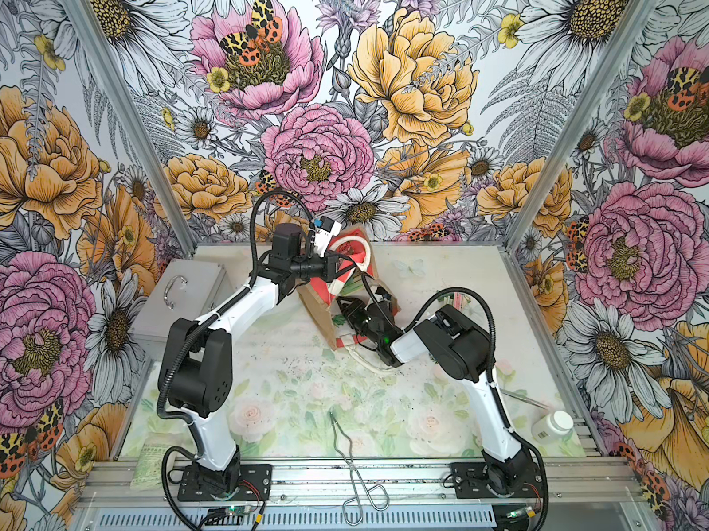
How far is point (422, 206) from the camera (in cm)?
115.0
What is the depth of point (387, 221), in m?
1.196
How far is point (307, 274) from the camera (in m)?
0.768
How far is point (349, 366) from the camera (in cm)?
93.7
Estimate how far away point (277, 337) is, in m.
0.999
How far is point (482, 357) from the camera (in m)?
0.606
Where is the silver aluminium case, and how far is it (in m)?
(202, 286), 0.914 m
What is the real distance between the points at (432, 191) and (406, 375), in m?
0.592
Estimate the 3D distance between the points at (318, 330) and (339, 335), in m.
0.064
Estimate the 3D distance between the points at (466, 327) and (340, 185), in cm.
64.1
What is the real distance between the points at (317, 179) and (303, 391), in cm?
63.8
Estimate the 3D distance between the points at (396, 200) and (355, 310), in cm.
42.4
